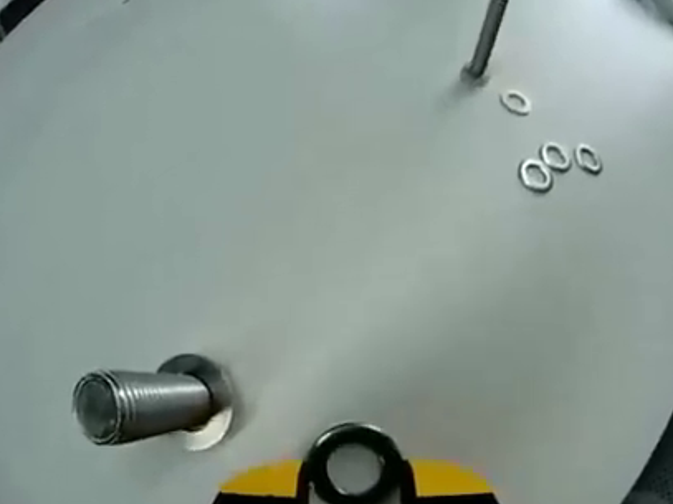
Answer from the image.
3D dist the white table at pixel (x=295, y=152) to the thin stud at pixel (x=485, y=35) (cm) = 11.5
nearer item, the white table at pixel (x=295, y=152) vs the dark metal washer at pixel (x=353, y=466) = dark metal washer
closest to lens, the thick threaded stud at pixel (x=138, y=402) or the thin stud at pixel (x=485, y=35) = thick threaded stud
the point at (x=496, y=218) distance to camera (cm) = 14.3
